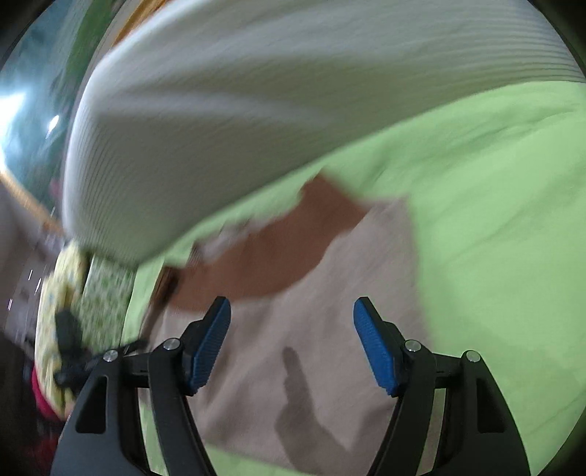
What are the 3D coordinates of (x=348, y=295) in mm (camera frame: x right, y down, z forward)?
(47, 43, 181)

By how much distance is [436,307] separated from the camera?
14.0 cm

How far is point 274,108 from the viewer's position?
0.236 m

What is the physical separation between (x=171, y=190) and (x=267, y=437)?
38.0 centimetres

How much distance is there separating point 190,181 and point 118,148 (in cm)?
14.3

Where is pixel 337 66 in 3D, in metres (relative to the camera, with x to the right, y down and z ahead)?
(0.050, -0.196, 0.188)

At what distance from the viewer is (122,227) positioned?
40.8 centimetres

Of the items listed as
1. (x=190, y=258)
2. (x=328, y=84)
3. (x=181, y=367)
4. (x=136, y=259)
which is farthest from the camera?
(x=136, y=259)

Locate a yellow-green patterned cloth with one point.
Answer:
(72, 293)

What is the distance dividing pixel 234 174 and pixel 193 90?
0.143 metres

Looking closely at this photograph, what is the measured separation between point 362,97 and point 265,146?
143 mm

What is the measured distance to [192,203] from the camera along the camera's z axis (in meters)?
0.362

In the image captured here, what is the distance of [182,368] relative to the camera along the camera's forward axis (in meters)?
0.064

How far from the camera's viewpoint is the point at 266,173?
319 mm

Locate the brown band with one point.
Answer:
[274, 249]

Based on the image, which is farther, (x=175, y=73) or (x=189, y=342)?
(x=175, y=73)

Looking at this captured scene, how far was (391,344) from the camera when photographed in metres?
0.076

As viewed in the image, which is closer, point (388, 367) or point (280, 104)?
point (388, 367)

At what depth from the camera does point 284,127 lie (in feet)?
0.846
